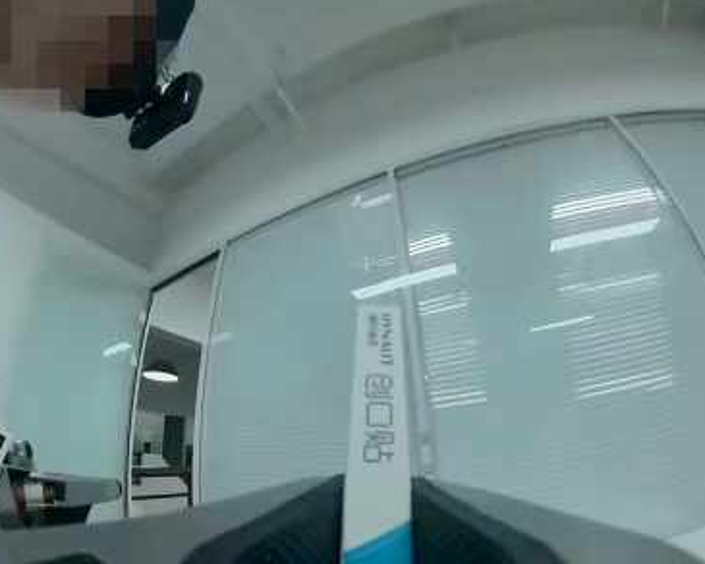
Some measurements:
Depth-wise, the carton at [375, 420] or the surface at [141, 302]: which comes first? -> The carton at [375, 420]
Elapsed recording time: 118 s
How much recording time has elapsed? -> 118 seconds
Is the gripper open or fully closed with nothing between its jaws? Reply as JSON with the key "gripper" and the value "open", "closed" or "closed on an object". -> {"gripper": "closed on an object"}
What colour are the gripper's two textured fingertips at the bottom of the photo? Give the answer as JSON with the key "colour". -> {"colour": "black"}
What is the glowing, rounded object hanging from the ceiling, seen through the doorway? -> It is a pendant lamp.
